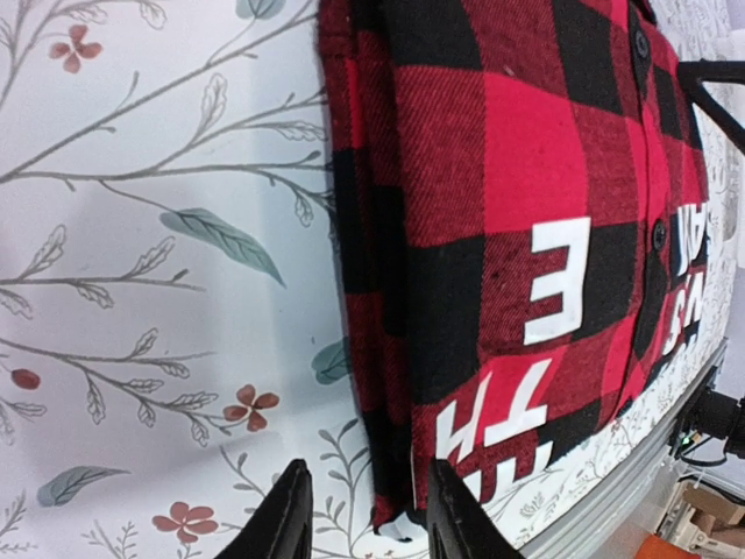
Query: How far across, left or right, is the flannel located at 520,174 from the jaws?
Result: 3.8 centimetres to the right
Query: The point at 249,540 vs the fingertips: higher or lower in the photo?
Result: lower
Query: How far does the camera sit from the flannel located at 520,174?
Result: about 9.2 centimetres
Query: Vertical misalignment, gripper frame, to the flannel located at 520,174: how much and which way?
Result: 7.0 centimetres up
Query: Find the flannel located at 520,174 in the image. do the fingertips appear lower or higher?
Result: lower
